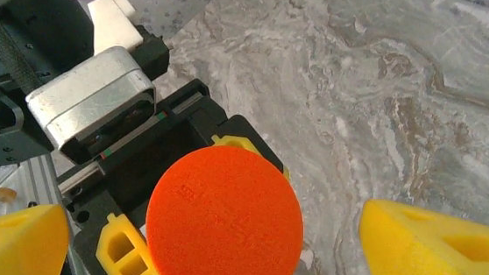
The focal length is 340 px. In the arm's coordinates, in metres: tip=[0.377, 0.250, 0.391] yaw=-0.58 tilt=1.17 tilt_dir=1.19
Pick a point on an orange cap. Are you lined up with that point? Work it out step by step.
Orange cap: at (224, 215)
Going straight down, the gripper lands at: (229, 228)
Gap right in the image ≈ -0.001 m
Gap up in the image ≈ 0.003 m
Image right, in the arm's axes = (cos(yaw), sin(yaw)) = (cos(-0.58), sin(-0.58)) = (0.836, -0.548)
Image up, in the arm's axes = (-sin(yaw), cos(yaw)) = (0.548, 0.836)
Move = gap right × image right + gap up × image up = -0.001 × (0.836, -0.548) + 0.003 × (0.548, 0.836) = (0.001, 0.003) m
Goal = tip + move = (0.377, 0.250) + (0.001, 0.003) = (0.378, 0.253) m
Length of the move = √(0.001² + 0.003²) = 0.003 m
Lined up (within 0.02 m)? 0.003 < 0.02, so yes
